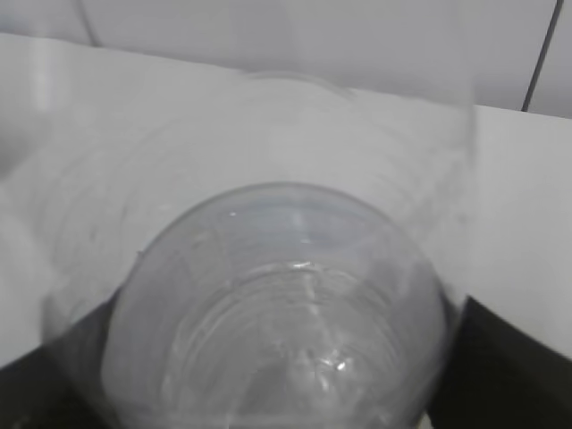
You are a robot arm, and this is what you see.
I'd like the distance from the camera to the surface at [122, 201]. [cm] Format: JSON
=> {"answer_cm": 29.7}
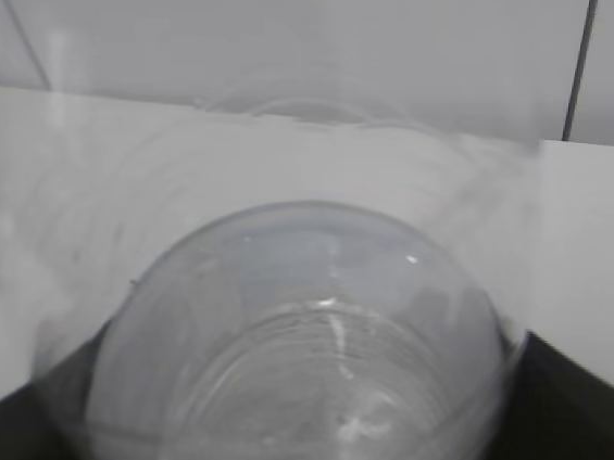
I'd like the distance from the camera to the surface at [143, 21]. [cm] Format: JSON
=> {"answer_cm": 38.0}
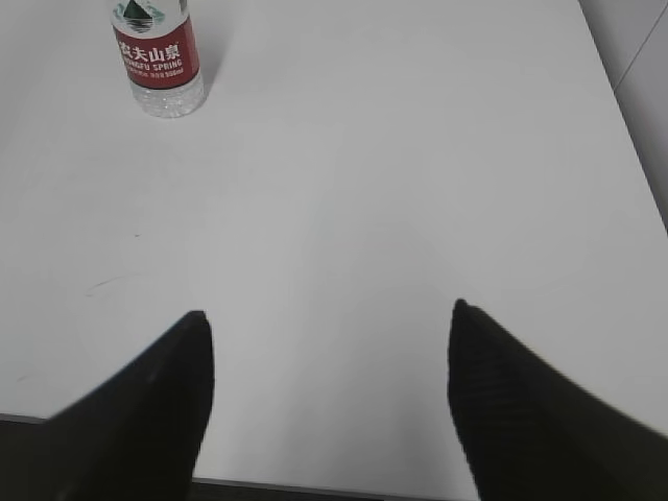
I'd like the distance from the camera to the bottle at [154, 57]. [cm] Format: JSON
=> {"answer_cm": 43.4}
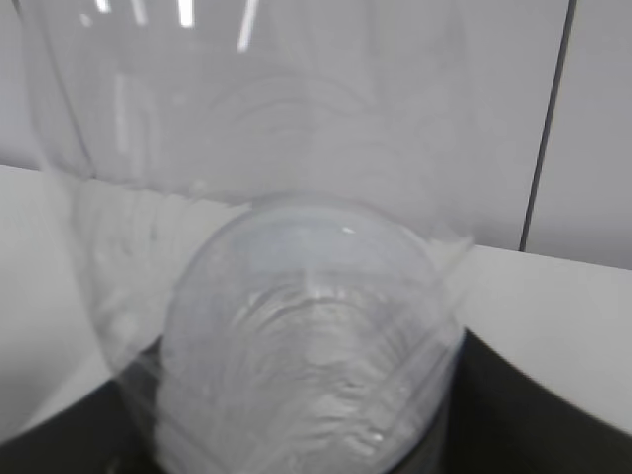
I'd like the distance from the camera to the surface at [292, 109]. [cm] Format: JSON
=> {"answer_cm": 35.5}
